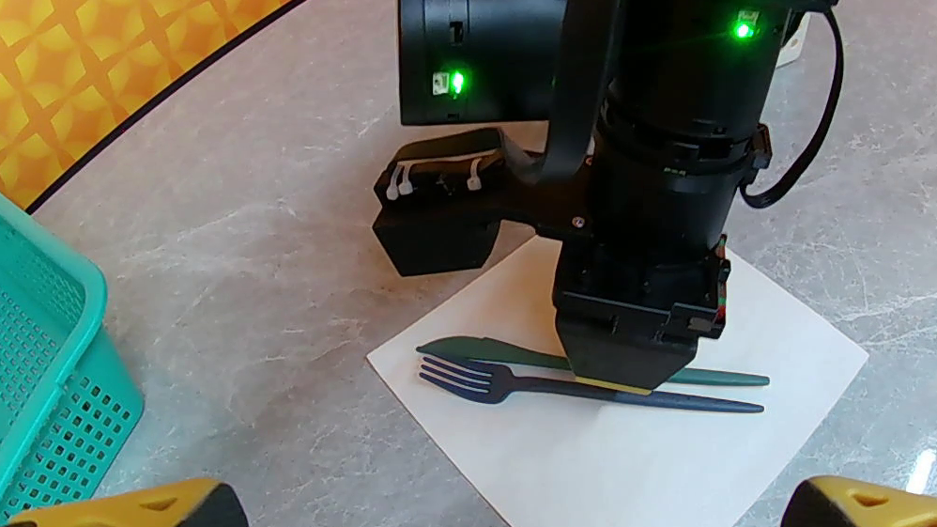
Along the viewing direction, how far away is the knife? Roughly 0.33 m
